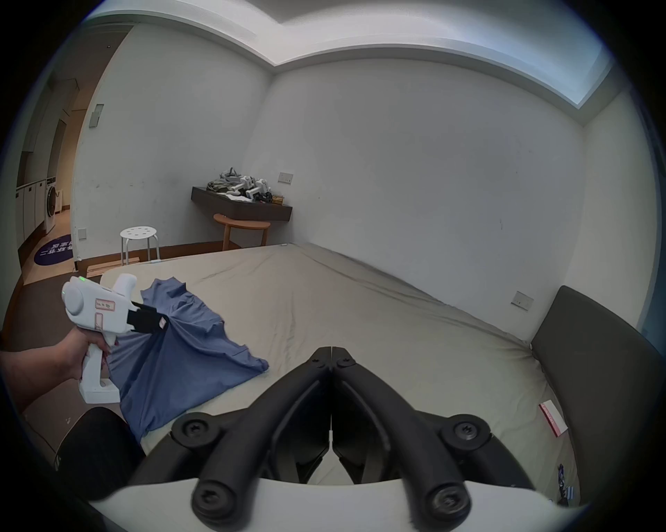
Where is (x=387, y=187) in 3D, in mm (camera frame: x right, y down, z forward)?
(390, -563, 1301)

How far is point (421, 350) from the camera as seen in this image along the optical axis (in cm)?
66.7

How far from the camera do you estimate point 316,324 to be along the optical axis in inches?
26.45

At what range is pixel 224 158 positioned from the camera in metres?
1.758

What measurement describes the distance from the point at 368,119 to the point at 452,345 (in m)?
1.625

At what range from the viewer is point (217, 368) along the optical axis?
0.372 meters

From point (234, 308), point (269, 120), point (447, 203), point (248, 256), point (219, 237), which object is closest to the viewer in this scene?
point (234, 308)

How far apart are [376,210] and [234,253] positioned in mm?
999

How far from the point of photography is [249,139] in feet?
6.204

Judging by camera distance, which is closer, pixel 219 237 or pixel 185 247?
pixel 185 247

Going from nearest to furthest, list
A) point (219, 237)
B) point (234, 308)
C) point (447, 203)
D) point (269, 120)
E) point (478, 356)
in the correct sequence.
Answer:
point (234, 308) < point (478, 356) < point (447, 203) < point (269, 120) < point (219, 237)

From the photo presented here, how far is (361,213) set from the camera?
1.433 metres

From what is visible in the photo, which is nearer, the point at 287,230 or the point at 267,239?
the point at 287,230

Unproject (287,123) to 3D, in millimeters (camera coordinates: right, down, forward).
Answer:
(-459, -1442, 1620)

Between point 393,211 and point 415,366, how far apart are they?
104.7cm

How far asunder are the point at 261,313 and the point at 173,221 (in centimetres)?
179.7

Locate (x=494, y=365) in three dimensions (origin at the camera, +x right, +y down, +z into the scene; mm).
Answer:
(743, 458, 629)

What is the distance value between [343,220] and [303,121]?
108.1cm

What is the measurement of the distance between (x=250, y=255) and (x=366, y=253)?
831 mm

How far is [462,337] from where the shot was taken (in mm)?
825

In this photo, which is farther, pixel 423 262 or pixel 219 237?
pixel 219 237

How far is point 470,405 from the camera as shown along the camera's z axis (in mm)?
420

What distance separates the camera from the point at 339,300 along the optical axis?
88.0 centimetres
